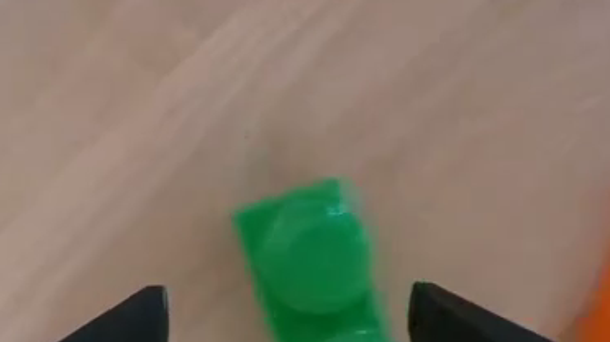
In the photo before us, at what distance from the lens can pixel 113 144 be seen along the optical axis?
14.6cm

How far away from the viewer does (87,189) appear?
14.4 centimetres

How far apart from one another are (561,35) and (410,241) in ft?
0.259

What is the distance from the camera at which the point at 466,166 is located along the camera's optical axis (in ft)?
0.555

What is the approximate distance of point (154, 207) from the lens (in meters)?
0.148

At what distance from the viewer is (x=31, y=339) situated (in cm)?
13.8

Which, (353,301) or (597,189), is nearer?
(353,301)

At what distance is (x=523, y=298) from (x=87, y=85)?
14.6cm

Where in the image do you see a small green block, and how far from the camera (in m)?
(325,315), 0.129 m

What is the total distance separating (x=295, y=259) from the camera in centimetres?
12.5

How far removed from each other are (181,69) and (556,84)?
0.376 feet

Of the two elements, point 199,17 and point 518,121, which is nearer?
point 199,17

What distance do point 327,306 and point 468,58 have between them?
90mm

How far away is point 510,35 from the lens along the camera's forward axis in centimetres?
17.4

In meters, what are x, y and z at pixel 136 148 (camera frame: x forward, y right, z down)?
(0.147, -0.048, -0.007)

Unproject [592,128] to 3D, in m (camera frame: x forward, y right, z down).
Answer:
(0.179, 0.089, -0.013)

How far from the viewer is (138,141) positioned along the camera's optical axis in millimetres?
147

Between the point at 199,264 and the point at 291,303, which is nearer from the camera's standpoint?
the point at 291,303
